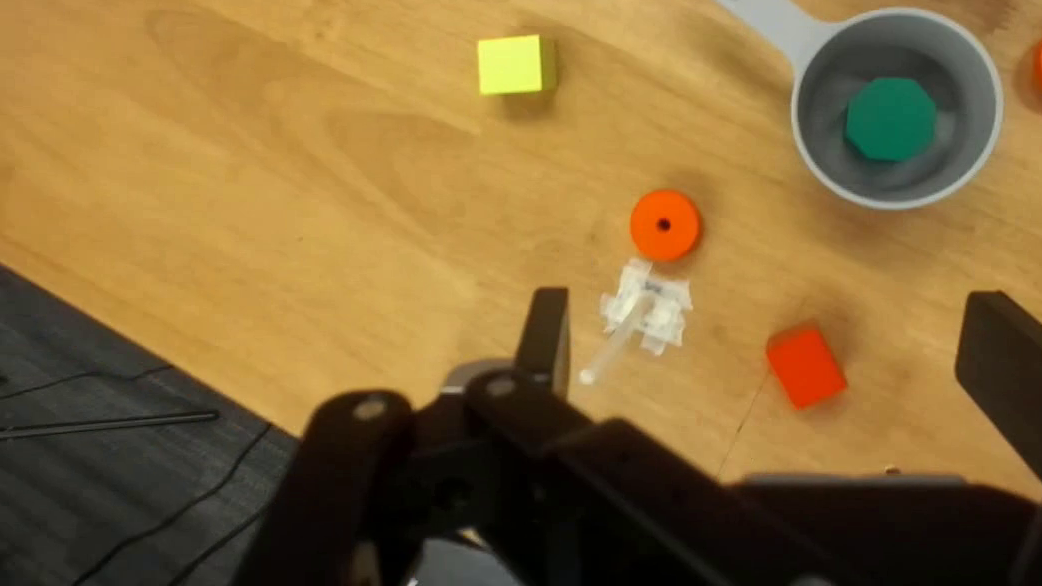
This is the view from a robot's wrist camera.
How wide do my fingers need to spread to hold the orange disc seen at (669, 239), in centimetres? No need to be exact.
Approx. 4 cm.

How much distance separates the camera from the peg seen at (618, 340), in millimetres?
Approx. 343 mm.

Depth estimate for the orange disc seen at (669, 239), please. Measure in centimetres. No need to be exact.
Approx. 37 cm.

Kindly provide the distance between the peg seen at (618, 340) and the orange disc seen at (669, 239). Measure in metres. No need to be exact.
Approx. 0.06 m.

